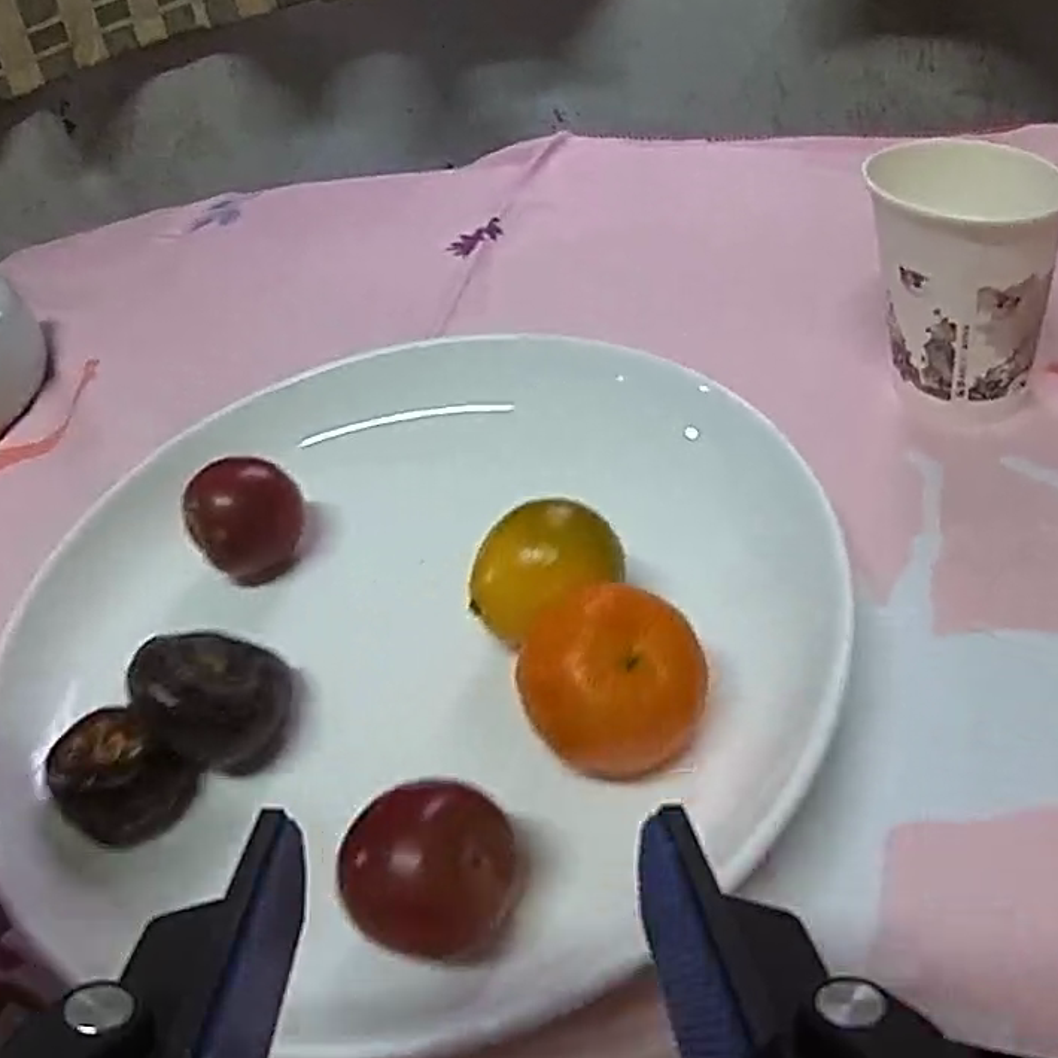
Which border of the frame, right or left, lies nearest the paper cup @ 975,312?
Right

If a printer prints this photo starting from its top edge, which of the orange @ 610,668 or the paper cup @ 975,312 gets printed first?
The paper cup

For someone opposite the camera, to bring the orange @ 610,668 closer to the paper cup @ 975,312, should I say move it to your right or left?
Left

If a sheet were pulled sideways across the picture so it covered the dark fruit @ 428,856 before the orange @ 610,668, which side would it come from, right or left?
Left

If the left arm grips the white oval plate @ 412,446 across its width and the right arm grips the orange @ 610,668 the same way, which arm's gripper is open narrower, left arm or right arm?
Right arm

